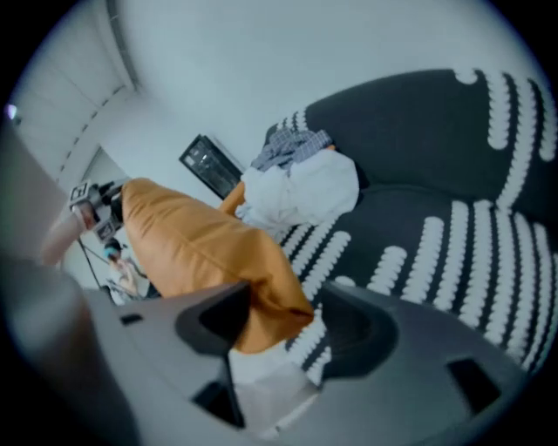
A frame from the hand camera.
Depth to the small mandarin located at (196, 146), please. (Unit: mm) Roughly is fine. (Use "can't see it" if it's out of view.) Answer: can't see it
Can you tell me which is farther away, pixel (257, 139) or the white cloth located at (300, 192)? (Use "can't see it" if it's out of view.) Answer: pixel (257, 139)
